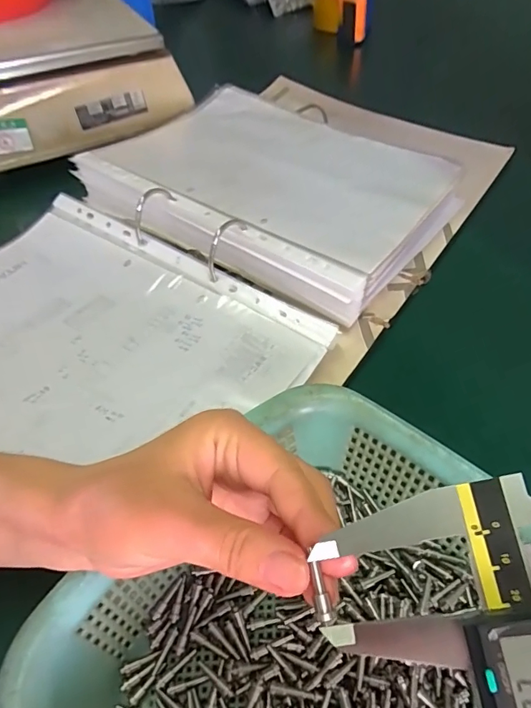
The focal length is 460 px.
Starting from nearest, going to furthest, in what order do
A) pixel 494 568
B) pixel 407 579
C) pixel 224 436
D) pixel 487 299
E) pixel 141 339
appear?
1. pixel 494 568
2. pixel 224 436
3. pixel 407 579
4. pixel 141 339
5. pixel 487 299

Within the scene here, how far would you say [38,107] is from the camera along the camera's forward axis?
0.50m

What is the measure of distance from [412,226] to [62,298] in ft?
0.99

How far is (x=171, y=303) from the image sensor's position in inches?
15.14

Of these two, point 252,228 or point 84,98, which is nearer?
point 252,228

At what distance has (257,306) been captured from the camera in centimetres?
37.7

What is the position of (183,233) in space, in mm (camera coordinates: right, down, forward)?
(-71, -104, 433)

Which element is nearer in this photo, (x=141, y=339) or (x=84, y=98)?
(x=141, y=339)

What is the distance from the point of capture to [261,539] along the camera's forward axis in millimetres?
151

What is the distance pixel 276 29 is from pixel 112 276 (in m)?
0.68

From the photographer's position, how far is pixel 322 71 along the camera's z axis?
2.742ft

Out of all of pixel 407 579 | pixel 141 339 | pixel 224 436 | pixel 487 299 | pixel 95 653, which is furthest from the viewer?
pixel 487 299

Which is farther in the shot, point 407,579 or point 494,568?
point 407,579

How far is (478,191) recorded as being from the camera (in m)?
0.51

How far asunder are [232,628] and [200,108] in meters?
0.53

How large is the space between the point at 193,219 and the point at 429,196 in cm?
22.0

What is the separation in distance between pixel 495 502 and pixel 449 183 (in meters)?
0.40

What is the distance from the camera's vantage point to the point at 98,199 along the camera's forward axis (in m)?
0.47

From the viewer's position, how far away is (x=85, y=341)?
0.37 metres

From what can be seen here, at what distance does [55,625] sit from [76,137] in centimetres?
48.5

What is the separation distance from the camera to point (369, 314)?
0.39 metres

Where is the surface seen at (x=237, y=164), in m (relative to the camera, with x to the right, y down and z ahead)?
(-0.025, -0.183, 0.480)

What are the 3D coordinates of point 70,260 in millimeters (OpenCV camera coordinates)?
(-167, -78, 425)
